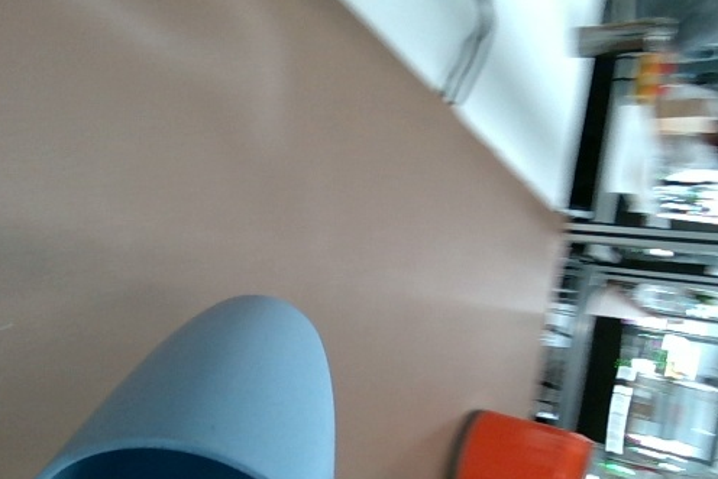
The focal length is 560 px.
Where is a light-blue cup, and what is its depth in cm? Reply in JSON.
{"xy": [214, 440], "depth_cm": 12.1}
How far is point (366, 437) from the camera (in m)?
0.654
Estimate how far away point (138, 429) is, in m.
0.120
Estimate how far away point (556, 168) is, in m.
1.173
